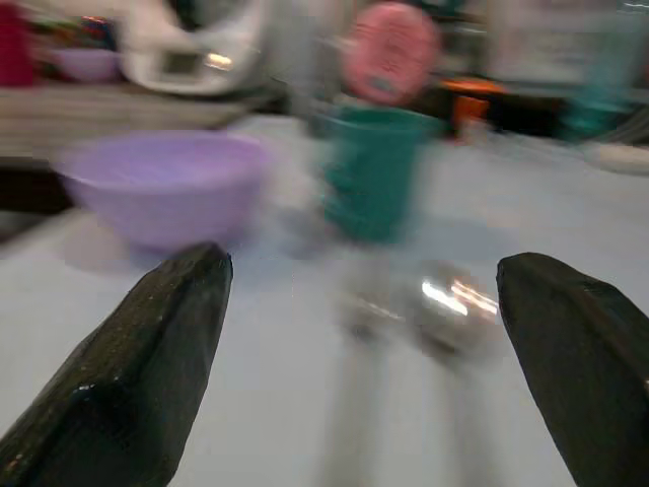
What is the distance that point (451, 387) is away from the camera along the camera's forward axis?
0.647ft

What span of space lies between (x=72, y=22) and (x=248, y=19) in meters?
0.548

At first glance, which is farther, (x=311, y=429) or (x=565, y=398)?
(x=311, y=429)

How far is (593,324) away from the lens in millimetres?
67

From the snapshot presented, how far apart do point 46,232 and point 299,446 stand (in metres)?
0.274

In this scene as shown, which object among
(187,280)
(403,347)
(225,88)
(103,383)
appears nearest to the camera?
(103,383)

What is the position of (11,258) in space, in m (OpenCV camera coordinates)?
(-0.219, 0.016, 0.286)

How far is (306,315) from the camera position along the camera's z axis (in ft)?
0.788

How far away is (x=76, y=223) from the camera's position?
0.335 meters

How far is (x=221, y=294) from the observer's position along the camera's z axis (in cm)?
9.3

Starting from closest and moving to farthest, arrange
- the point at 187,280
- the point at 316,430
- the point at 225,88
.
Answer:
the point at 187,280, the point at 316,430, the point at 225,88

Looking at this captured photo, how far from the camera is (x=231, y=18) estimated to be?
824mm

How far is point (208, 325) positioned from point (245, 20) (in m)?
0.868

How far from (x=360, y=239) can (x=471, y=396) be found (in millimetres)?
135

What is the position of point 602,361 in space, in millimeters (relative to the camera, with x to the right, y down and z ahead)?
(44, 20, 64)

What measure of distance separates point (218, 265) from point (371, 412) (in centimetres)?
12.6

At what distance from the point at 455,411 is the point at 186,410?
14.7 cm

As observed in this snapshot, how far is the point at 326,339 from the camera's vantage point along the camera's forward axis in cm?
22.2

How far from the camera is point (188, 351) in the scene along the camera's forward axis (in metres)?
0.073

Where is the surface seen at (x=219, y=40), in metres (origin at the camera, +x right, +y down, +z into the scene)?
(-0.209, -0.392, 0.820)

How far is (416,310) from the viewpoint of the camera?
232 millimetres

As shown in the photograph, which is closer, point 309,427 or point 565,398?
point 565,398
